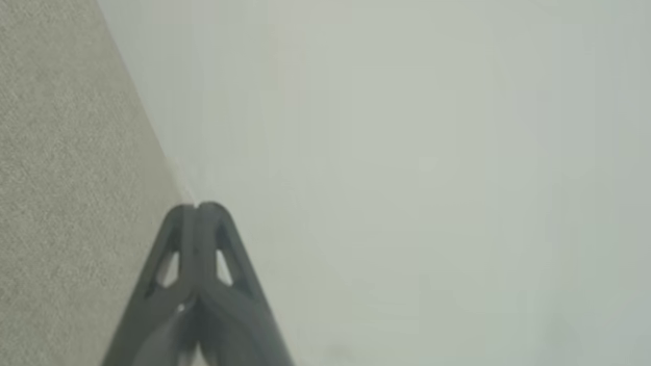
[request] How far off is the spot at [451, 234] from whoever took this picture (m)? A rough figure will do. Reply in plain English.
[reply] Approximately 0.75 m.
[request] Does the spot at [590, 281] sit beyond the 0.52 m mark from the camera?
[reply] Yep.
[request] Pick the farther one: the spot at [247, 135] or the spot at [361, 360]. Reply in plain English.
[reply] The spot at [361, 360] is the more distant one.
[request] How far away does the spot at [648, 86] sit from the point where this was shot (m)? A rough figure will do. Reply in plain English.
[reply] About 0.63 m from the camera.
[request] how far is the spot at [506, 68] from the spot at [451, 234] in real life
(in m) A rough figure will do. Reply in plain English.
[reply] approx 0.24 m
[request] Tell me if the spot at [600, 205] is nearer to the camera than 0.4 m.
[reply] Nope.
